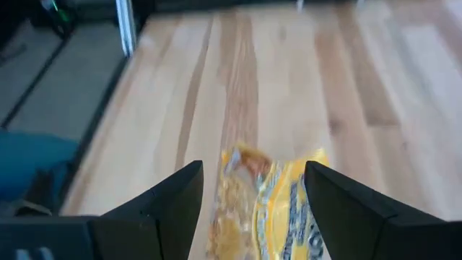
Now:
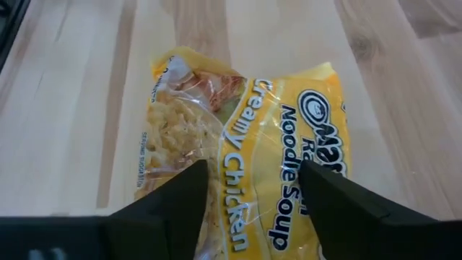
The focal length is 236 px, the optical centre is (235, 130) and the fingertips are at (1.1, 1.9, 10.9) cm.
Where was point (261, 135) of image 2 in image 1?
[276, 209]
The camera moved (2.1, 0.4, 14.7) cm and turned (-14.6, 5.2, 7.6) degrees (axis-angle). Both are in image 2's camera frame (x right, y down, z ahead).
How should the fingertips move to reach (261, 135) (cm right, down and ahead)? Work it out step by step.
In image 1: (276, 209)
Lens distortion: small
With the camera's turn undone = (276, 209) rotated by (14.6, -5.2, -7.6) degrees = (258, 141)
Shift in y = 141 - 135 = 6 px, too small to triangulate
Depth ~ 9.2 cm
Right of the camera = (x - centre x) * depth / focal length = (261 - 235) * 9.2 / 236 = 1.0 cm
Down from the camera = (y - centre y) * depth / focal length = (135 - 130) * 9.2 / 236 = 0.2 cm
Offset = (right, down, depth) - fingertips = (1.0, 0.2, 9.2) - (1.1, 1.9, 10.9) = (-0.1, -1.7, -1.7) cm
Would the fingertips close on that exact spot? no
